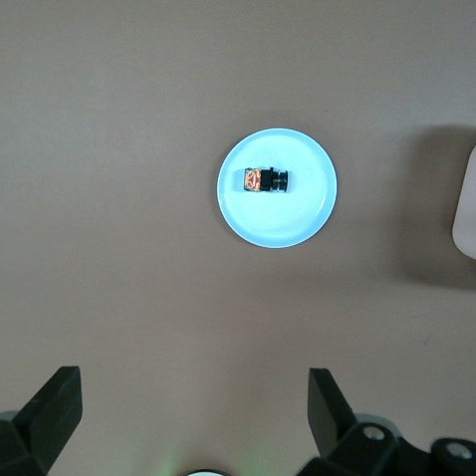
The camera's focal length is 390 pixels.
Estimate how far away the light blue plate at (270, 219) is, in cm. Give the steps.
Physical size ~ 18.5 cm
Opposite edges: (276, 128), (276, 247)
Apparent size = 247 - 128 = 119 px
Depth = focal length * physical size / apparent size = 390 * 18.5 / 119 = 60.6 cm
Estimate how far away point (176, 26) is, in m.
0.584
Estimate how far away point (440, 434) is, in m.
0.690
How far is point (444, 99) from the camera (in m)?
0.587
